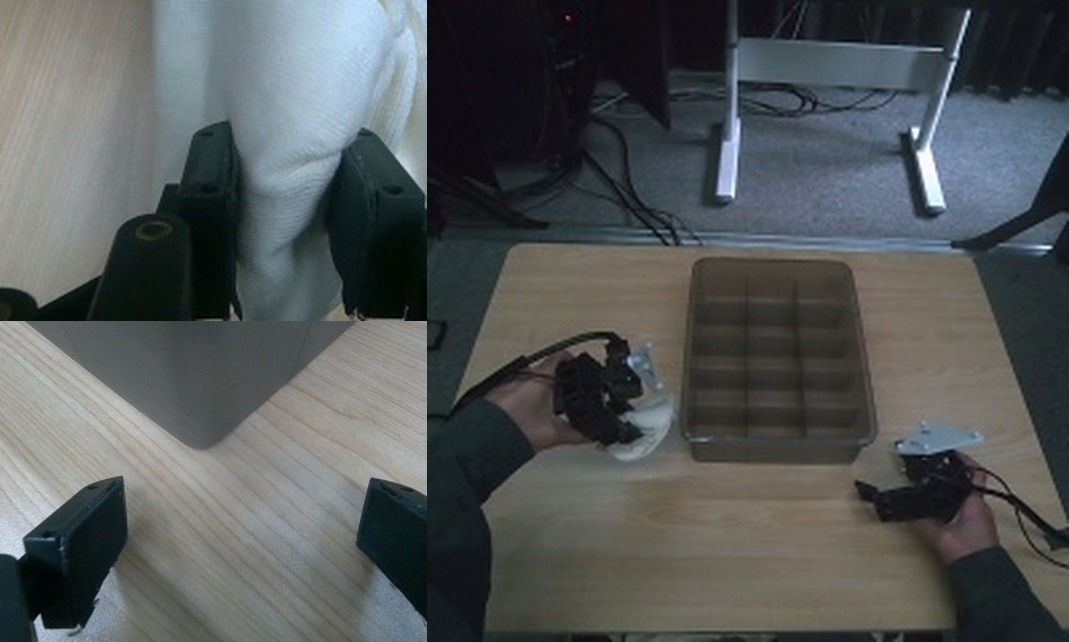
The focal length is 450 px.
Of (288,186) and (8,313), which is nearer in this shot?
(8,313)

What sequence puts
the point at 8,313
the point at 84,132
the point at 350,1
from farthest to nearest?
the point at 84,132 → the point at 350,1 → the point at 8,313

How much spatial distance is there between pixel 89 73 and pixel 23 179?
65mm

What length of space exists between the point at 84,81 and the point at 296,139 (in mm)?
167

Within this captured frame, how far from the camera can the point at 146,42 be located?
0.222m

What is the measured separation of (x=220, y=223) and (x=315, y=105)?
29mm

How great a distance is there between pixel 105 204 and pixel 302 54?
0.167 m

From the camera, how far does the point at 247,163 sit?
0.304ft

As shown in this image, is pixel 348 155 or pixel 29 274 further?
pixel 29 274

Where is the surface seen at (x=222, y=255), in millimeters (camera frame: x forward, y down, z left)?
(79, 17, -2)

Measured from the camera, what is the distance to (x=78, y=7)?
22.6 cm

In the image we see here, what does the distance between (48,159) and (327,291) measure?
175mm

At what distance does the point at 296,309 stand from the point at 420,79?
59 mm

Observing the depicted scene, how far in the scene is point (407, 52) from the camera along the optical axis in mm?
95

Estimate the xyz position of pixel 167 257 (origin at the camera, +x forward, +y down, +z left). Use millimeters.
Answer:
(66, 14, 7)

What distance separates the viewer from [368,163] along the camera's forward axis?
0.084 metres

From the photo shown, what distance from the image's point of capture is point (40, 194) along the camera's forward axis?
0.772 ft

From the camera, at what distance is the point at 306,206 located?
0.092 metres

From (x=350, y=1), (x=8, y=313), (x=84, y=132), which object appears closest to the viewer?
(x=8, y=313)

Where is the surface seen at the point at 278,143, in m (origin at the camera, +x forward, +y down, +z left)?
(0.088, -0.003, -0.013)

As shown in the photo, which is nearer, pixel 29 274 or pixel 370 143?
pixel 370 143

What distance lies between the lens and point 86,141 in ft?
0.754

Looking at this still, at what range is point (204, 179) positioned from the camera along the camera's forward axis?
82mm
